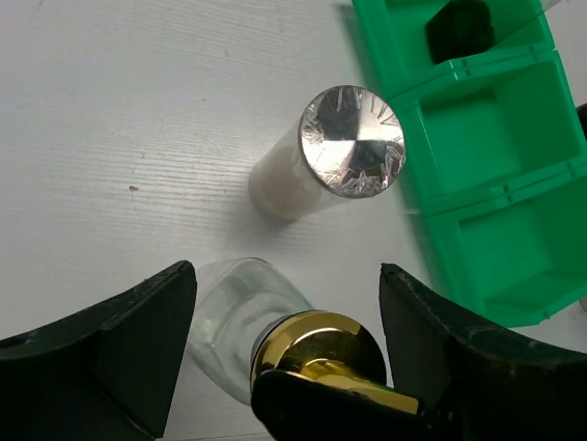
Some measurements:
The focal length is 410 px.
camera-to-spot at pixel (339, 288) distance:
39.1 centimeters
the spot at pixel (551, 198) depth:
45.0 centimeters
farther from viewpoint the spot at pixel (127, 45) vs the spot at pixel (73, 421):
The spot at pixel (127, 45)
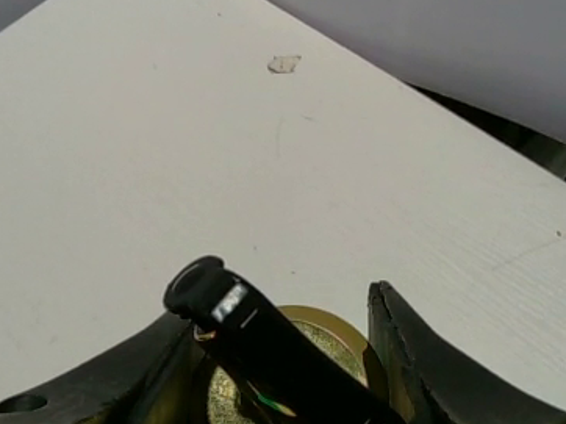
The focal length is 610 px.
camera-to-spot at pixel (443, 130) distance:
51.0 centimeters
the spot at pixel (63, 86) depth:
59.9 centimeters
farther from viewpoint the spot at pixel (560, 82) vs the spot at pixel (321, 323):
The spot at pixel (560, 82)
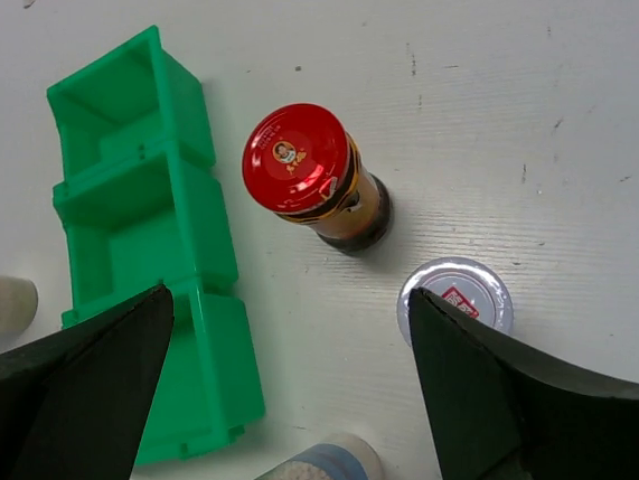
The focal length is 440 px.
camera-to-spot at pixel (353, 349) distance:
35.1 centimeters
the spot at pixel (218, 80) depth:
45.9 centimeters
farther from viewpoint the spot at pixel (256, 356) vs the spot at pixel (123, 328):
The spot at pixel (256, 356)
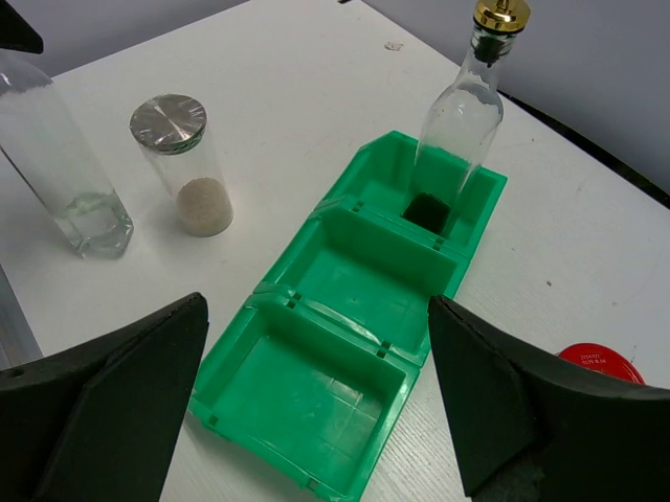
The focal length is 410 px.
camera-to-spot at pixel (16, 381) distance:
6.9 centimeters
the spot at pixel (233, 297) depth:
45.3 centimeters
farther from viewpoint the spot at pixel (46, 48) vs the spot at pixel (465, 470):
The spot at pixel (46, 48)
